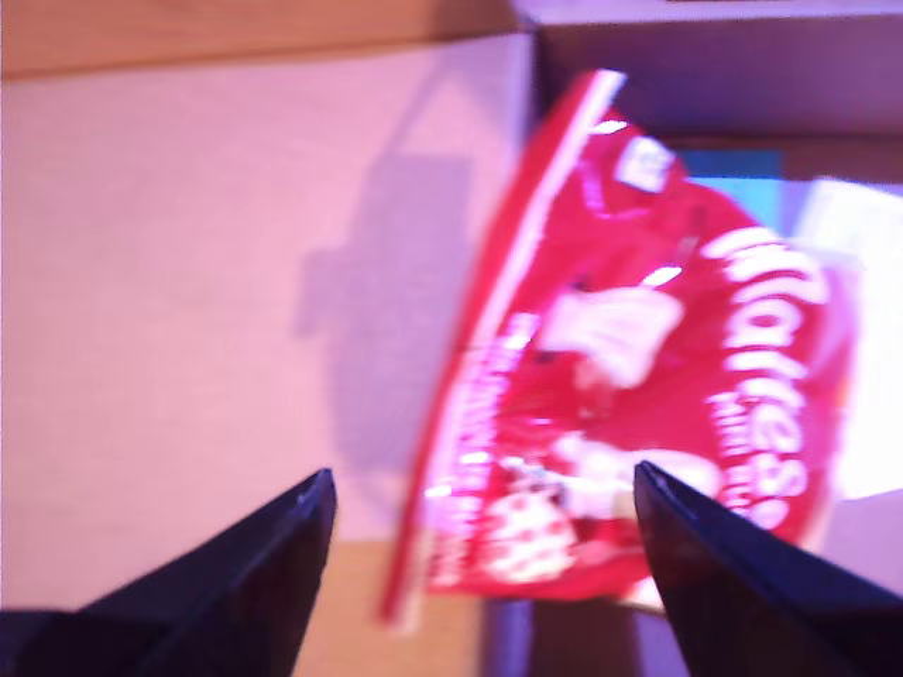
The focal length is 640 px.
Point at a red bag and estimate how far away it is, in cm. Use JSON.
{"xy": [663, 423], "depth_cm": 14.0}
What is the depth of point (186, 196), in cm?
16.0
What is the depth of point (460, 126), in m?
0.159
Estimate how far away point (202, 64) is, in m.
0.164
